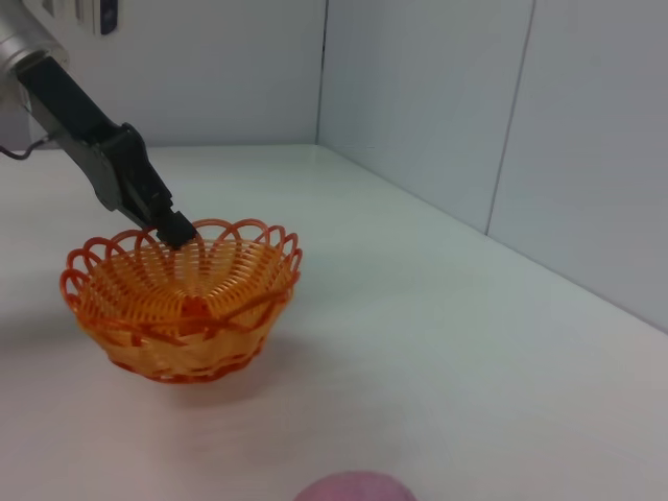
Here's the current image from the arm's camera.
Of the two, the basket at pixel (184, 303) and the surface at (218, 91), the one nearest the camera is the basket at pixel (184, 303).
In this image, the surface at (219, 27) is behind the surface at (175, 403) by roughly 491 mm.
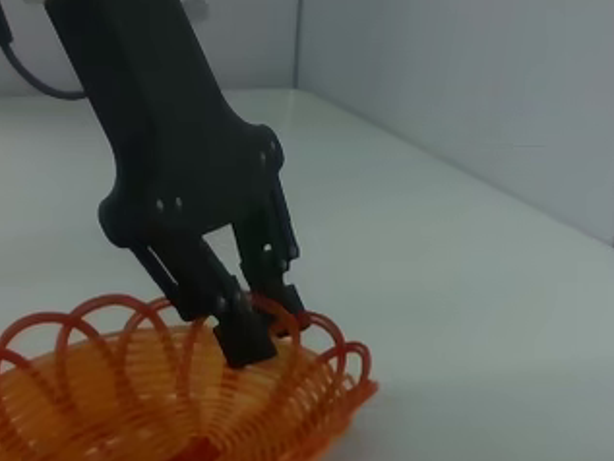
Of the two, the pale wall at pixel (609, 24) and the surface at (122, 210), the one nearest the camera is the surface at (122, 210).
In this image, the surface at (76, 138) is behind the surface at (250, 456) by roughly 398 mm.
